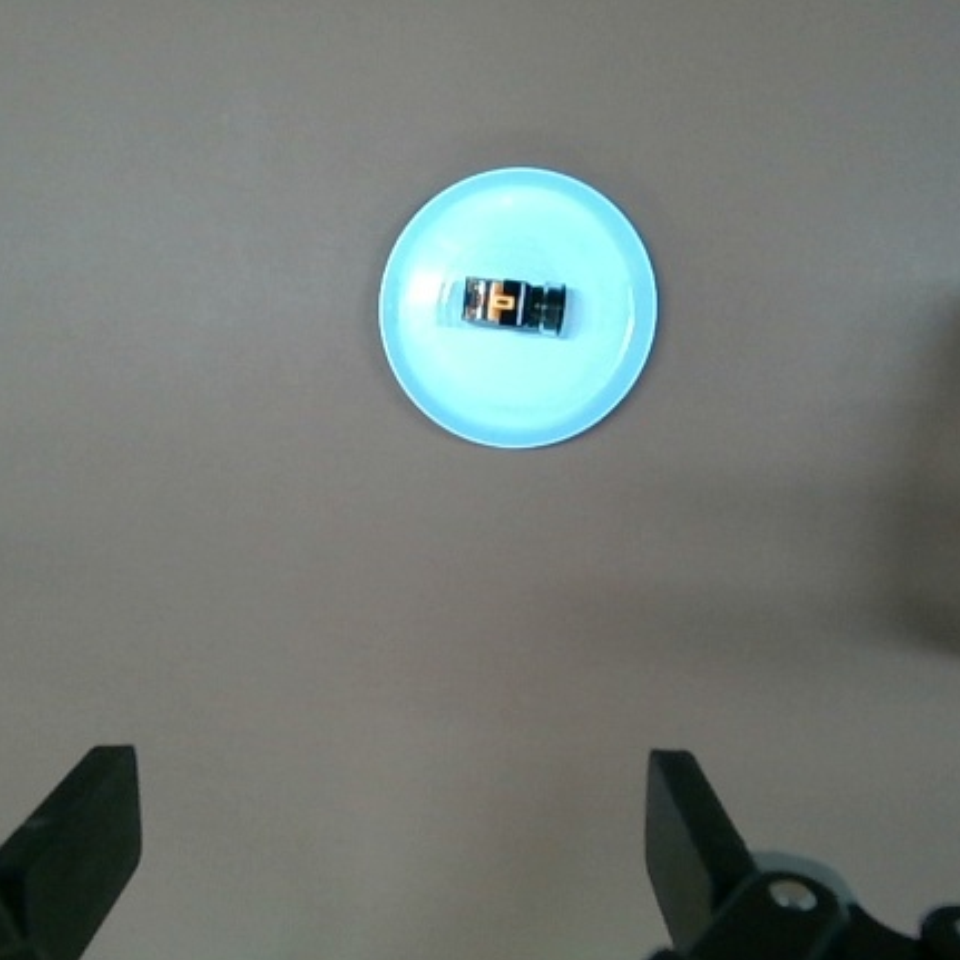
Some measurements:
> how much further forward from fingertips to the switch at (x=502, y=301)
41.0 cm
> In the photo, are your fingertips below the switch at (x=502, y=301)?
yes
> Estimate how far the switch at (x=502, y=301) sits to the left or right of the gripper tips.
4.5 cm right
